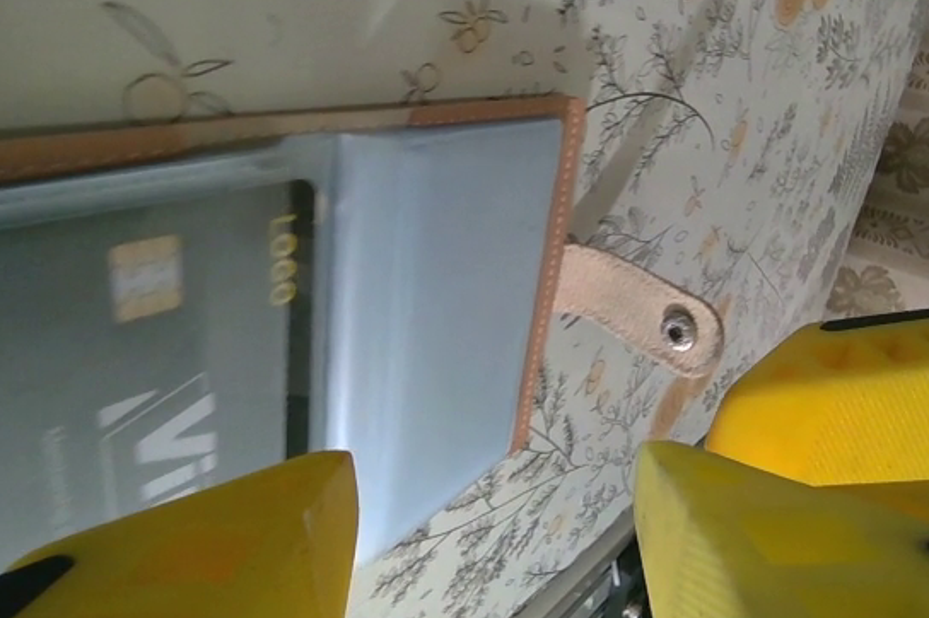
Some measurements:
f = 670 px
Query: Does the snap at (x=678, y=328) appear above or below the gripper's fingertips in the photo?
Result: above
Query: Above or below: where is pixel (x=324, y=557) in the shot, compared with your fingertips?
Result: below
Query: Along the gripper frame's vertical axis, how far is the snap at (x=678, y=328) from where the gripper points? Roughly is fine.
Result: down by 3 centimeters
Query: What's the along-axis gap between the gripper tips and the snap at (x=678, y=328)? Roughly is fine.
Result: 8 centimeters
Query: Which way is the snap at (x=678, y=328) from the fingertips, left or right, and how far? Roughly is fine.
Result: right by 5 centimeters
